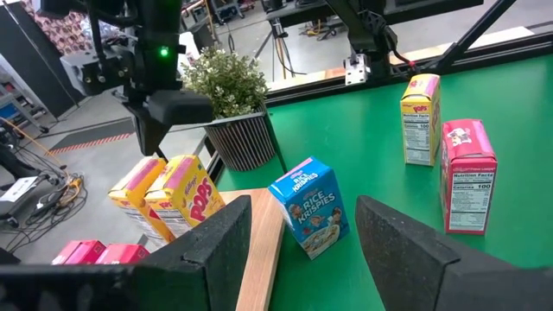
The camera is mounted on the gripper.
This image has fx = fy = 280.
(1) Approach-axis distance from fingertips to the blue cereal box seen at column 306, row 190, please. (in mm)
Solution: 194 millimetres
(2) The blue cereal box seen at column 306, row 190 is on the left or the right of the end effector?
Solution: Right
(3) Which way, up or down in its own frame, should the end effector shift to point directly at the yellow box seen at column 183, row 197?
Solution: Down
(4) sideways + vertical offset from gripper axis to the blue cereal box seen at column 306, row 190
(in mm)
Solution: Right by 21 millimetres, then down by 90 millimetres
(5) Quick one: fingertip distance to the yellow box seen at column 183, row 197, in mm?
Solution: 255 millimetres
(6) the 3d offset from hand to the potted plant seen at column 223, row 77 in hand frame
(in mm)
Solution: Left by 107 millimetres, then up by 22 millimetres, then forward by 403 millimetres
